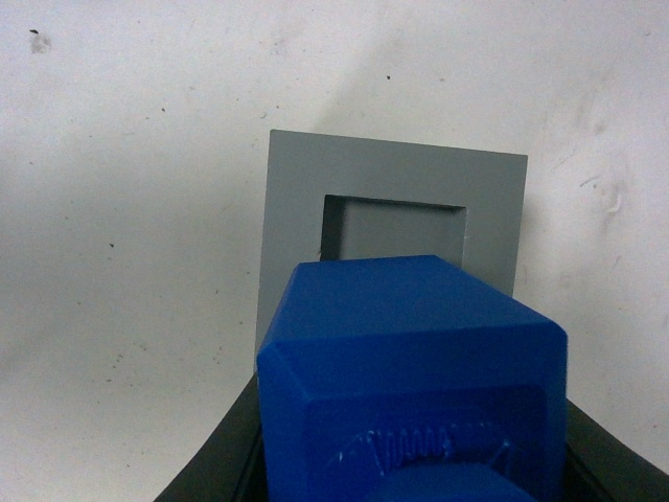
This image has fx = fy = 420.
Q1. If you measured straight from the surface at (279, 144) to the surface at (424, 200) with a ruler, what would you get?
A1. They're about 5.3 cm apart.

Q2. Give the depth of the surface at (202, 287) relative to the camera.
A2. 22.0 cm or so.

Q3. Estimate how far from the lens the surface at (497, 341) is.
A3. It's 6.3 cm away.

Q4. Tell me the distance from the viewpoint to the surface at (214, 54).
A4. It's 21.1 cm away.

